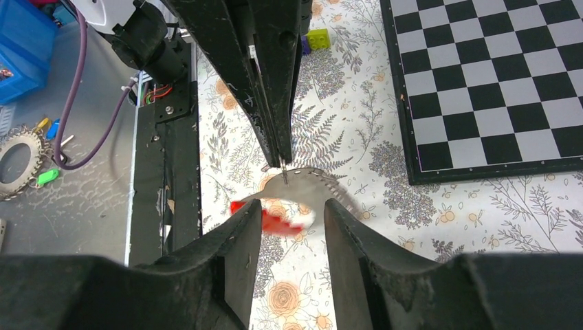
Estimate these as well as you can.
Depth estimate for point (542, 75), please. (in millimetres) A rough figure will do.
Somewhere near 353 mm.

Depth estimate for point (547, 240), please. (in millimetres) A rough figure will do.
Somewhere near 312 mm.

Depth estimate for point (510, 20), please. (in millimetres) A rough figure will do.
Somewhere near 389 mm.

